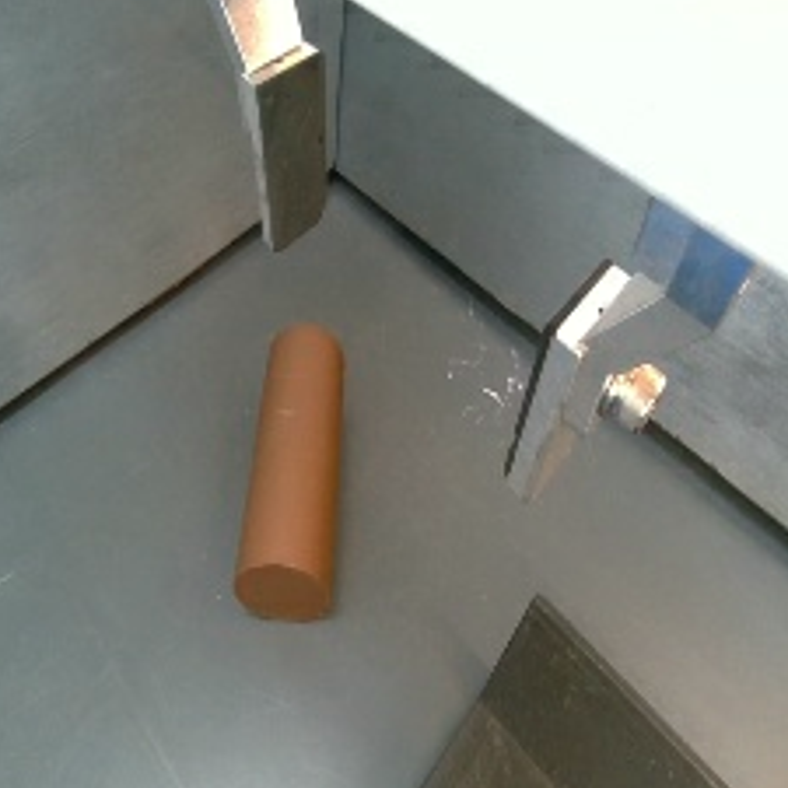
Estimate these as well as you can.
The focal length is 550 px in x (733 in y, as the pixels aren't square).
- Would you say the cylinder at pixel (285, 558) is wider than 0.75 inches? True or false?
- true
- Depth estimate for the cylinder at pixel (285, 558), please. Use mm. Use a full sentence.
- The cylinder at pixel (285, 558) appears at a camera distance of 213 millimetres.
